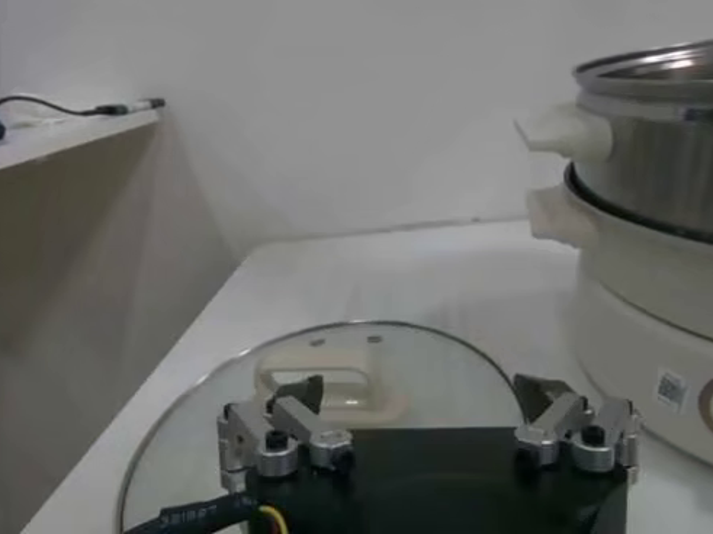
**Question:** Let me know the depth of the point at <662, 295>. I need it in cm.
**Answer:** about 24.9 centimetres

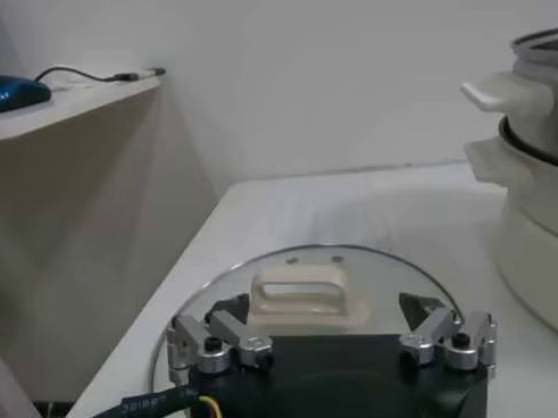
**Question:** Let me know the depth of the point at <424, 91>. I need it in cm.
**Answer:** about 59.2 centimetres

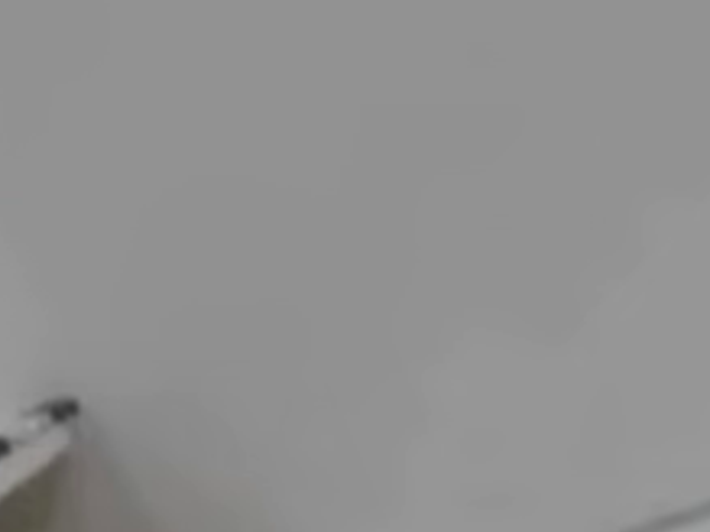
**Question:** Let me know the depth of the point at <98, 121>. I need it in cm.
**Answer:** about 67.4 centimetres

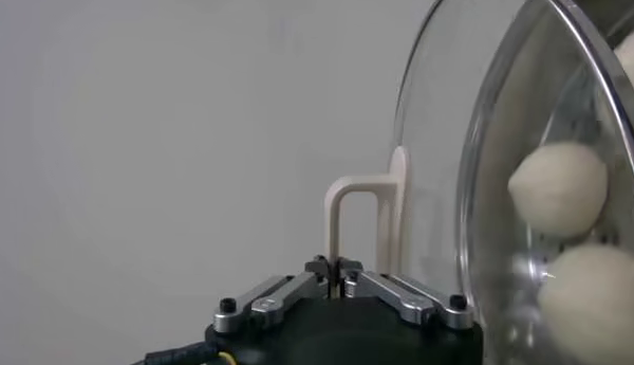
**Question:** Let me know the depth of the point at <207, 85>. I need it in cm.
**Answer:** about 56.3 centimetres

